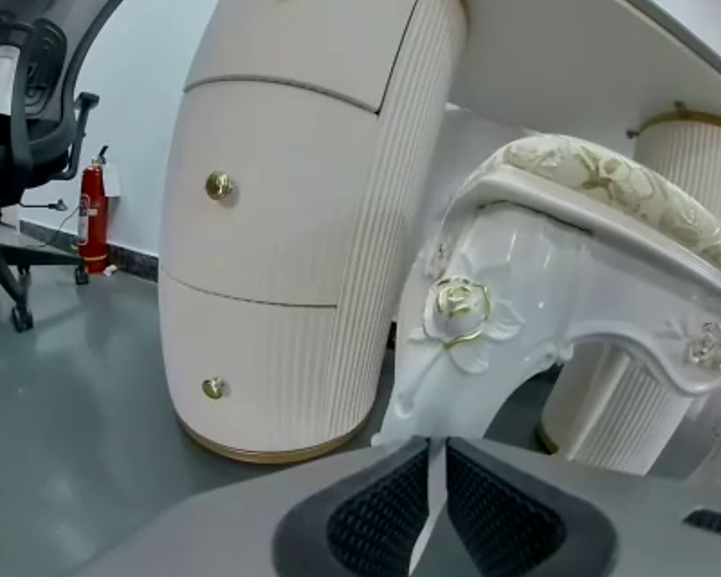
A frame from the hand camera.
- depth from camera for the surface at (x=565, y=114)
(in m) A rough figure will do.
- 0.43 metres.
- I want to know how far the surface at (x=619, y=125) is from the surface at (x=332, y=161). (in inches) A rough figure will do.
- 24 inches.
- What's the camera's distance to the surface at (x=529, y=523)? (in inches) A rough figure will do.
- 2 inches.
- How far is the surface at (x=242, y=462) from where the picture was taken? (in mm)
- 376 millimetres.
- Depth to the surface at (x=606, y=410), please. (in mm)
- 295 millimetres.
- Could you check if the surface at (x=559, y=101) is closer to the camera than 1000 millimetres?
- Yes.
